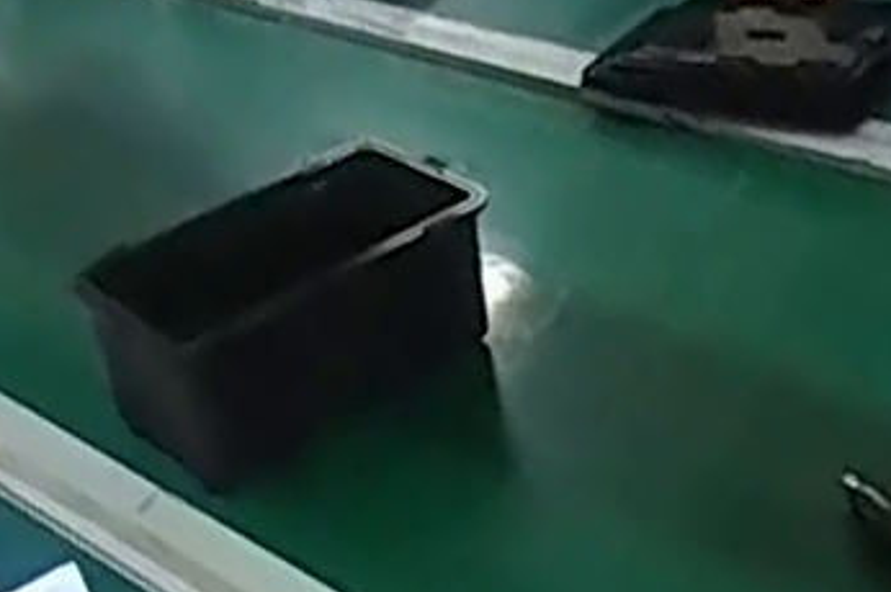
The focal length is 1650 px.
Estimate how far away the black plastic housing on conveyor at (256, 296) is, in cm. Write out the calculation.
Opposite edges: (104, 366), (486, 200)
Physical span ≈ 19.6 cm
Span in pixels = √((486 − 104)² + (366 − 200)²) = 417 px
Distance from the camera = focal length × physical span ÷ span in pixels = 1650 × 19.6 ÷ 417 = 77.6 cm
